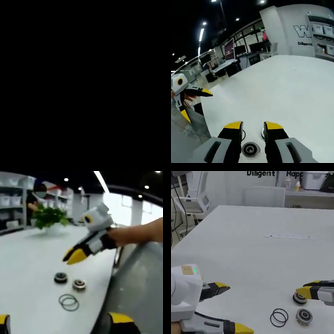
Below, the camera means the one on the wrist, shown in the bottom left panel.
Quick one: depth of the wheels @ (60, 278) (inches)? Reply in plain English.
In this image, the depth of the wheels @ (60, 278) is roughly 11.8 inches.
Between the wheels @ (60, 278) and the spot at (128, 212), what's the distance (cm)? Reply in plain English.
A straight line from the wheels @ (60, 278) to the spot at (128, 212) would be 535.1 centimeters long.
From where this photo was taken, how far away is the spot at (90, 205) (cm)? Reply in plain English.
The spot at (90, 205) sits 506.5 centimeters from the camera.
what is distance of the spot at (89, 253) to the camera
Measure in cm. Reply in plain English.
From where the picture was taken, the spot at (89, 253) is about 26.8 centimeters away.
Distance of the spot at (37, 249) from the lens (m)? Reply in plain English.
Seen from the camera, the spot at (37, 249) lies at a depth of 0.561 meters.
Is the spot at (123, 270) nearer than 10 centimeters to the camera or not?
Nope
